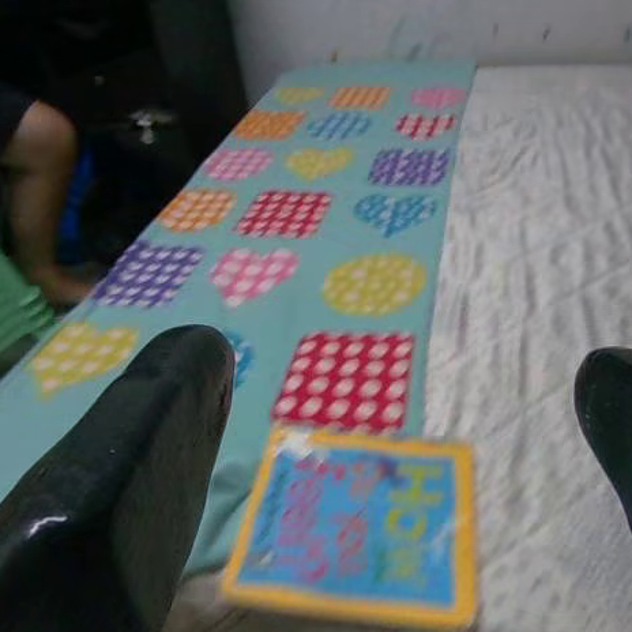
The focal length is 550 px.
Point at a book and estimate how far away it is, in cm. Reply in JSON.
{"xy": [353, 530], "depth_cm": 45.6}
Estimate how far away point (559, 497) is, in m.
0.473
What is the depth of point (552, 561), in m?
0.432
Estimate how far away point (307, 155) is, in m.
1.043
